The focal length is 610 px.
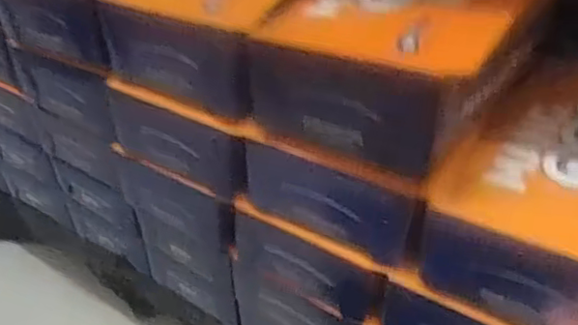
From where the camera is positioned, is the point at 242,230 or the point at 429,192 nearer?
the point at 429,192

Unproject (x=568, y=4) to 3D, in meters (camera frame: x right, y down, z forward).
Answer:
(0.172, -0.097, 0.403)

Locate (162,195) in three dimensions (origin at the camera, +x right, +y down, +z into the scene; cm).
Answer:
(-10.3, 2.7, 48.5)

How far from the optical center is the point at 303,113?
1.115 ft

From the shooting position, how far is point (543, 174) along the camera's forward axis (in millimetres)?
334

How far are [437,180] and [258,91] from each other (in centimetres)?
11.0

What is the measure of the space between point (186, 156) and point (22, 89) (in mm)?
202

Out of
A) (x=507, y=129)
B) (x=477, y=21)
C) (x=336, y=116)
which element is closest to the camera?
(x=477, y=21)

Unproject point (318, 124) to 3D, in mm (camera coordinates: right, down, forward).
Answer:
(15, -21, 339)

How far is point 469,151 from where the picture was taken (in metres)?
0.350

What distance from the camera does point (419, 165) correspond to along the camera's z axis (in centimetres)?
31.2

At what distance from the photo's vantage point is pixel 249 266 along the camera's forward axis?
0.465m

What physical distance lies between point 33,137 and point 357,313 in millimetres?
359

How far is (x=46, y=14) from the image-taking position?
0.431 metres

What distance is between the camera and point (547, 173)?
33.5 centimetres

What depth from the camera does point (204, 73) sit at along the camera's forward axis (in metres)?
0.370

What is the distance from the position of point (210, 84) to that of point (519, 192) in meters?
0.184

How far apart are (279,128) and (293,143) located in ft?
0.039

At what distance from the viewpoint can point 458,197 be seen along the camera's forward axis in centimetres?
32.8

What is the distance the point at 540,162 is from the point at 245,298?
0.881 feet

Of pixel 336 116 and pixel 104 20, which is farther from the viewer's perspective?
pixel 104 20

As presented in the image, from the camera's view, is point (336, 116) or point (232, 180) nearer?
point (336, 116)

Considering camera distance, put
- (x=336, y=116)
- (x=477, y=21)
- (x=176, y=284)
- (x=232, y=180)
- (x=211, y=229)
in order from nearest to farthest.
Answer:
1. (x=477, y=21)
2. (x=336, y=116)
3. (x=232, y=180)
4. (x=211, y=229)
5. (x=176, y=284)
